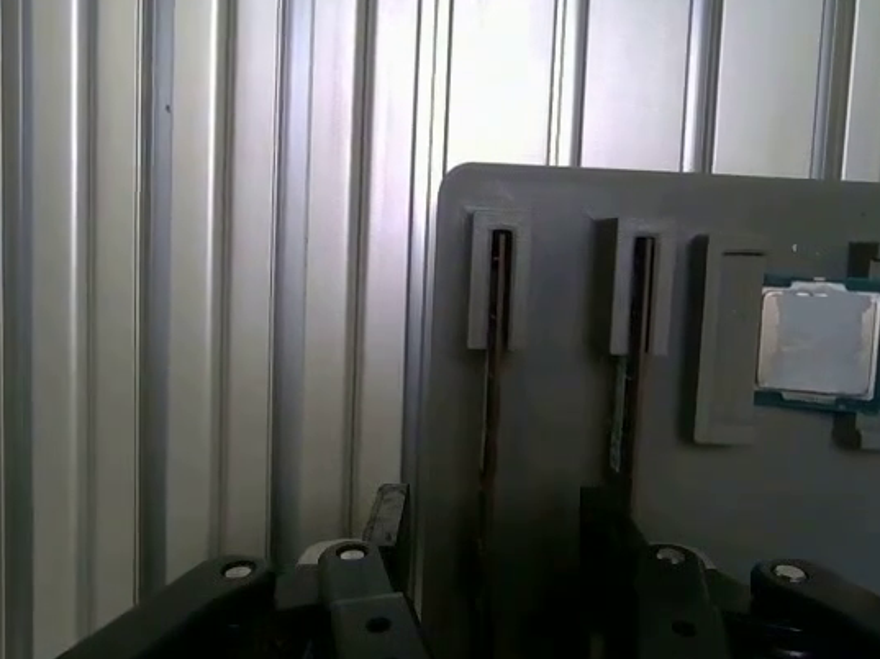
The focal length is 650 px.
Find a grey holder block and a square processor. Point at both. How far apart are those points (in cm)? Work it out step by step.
Grey holder block: pixel (728, 259), depth ≈ 17.5 cm
Square processor: pixel (826, 328), depth ≈ 17.6 cm
Gap across the image ≈ 3.3 cm
Depth gap = 17.6 - 17.5 = 0.1 cm
Straight-line distance = √(gap across the image² + depth gap²) = √(3.3² + 0.1²) = 3.3 cm
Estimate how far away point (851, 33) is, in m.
0.19
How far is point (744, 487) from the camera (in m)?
0.19
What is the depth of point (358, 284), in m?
0.19
